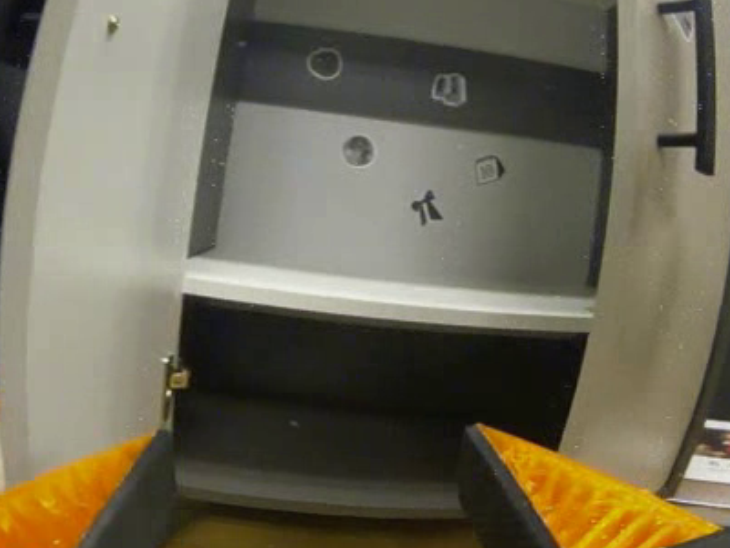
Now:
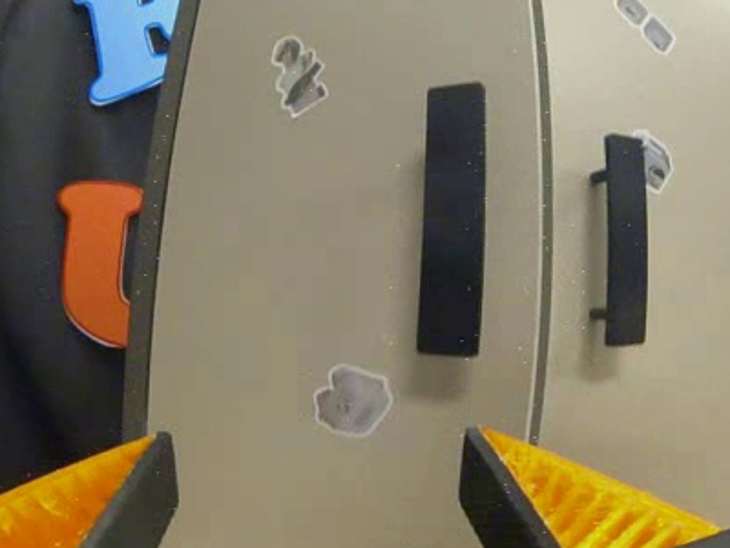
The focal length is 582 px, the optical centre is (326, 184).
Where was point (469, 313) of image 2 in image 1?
moved
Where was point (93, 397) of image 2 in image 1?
hidden
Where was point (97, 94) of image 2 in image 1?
out of view
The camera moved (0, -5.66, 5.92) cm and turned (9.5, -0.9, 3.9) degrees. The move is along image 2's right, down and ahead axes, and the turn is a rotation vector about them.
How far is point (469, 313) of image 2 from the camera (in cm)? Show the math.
Same point in image 1: it moved, so can't triangulate
Depth by eye ~ 28.1 cm
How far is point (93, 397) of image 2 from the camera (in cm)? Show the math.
Same point in image 1: hidden, so can't triangulate
Depth by eye ~ 80.8 cm
